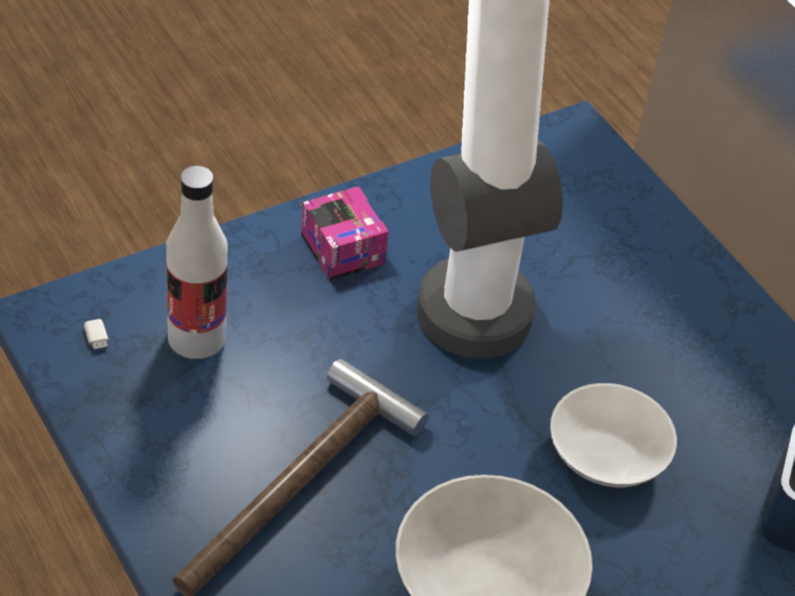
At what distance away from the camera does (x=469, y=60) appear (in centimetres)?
161.6

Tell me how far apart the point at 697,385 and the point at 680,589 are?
0.26 meters

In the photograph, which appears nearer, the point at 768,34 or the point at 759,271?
the point at 768,34

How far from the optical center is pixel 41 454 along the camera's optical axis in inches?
111.59

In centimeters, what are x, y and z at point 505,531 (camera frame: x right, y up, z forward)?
(10.4, -22.5, 166.0)

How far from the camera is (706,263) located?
194.3 cm

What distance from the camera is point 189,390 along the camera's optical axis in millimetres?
1755

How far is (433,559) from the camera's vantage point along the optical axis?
5.356 feet

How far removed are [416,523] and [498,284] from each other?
28.1cm

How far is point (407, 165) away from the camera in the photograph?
2010 millimetres

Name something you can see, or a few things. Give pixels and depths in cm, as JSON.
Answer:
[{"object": "plug", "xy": [96, 334], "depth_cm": 178.3}, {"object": "bowl", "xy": [613, 434], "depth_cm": 175.9}]

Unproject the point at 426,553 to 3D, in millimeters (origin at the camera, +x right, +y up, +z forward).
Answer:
(28, -242, 1630)

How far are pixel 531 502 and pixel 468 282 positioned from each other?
0.25 metres

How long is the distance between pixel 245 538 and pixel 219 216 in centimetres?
167.7

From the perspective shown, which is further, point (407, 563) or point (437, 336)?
point (437, 336)

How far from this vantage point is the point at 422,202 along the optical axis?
1.97 m

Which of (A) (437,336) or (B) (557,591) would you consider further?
(A) (437,336)

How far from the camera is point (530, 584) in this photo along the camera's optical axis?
1628 mm
